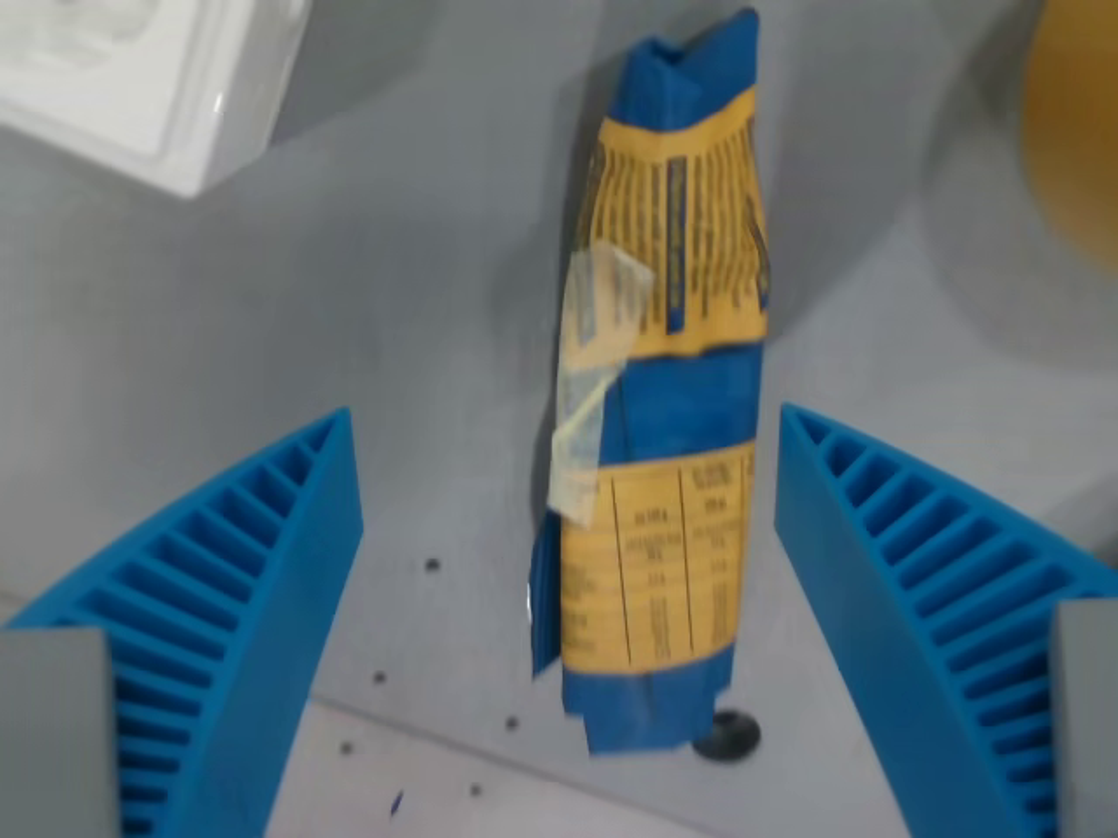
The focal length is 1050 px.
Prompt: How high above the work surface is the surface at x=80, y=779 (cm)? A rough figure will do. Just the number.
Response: 15

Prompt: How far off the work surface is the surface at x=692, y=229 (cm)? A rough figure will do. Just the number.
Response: 3

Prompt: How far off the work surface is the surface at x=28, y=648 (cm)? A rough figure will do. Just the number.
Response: 14

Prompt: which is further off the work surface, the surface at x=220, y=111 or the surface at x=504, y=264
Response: surface at x=220, y=111

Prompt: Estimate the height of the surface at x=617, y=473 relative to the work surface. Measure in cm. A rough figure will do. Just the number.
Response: 3

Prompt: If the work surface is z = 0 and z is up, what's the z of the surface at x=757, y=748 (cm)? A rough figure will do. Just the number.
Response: 0

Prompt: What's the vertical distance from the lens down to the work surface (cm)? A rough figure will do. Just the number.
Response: 21

